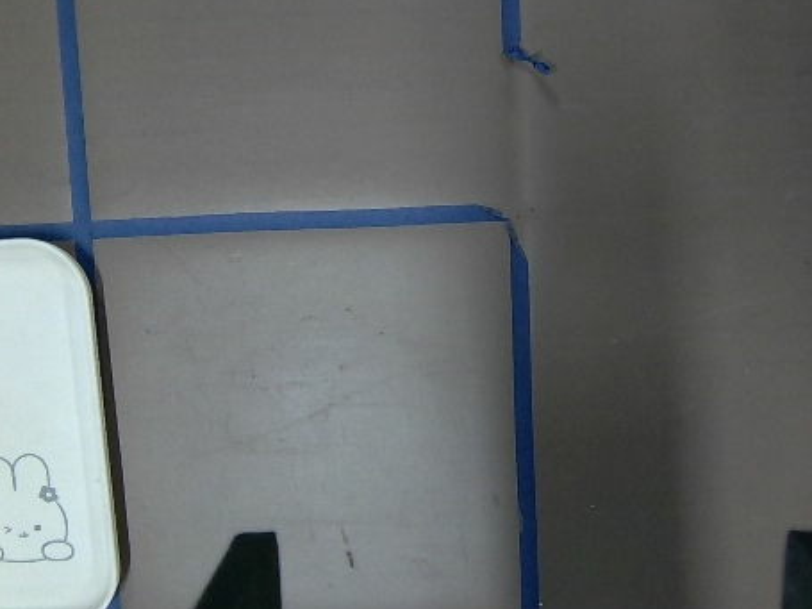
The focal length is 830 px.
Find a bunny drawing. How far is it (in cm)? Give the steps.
Position in the image: (20, 520)
Endpoints: (19, 458), (23, 561)
Size in the image = √((23 − 19)² + (561 − 458)²) = 103 px
Actual size ≈ 6.1 cm
Distance from the camera = focal length × actual size ÷ size in the image = 830 × 6.1 ÷ 103 = 49.2 cm
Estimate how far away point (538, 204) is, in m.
0.45
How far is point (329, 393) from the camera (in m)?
0.46
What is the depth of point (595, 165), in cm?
45.2
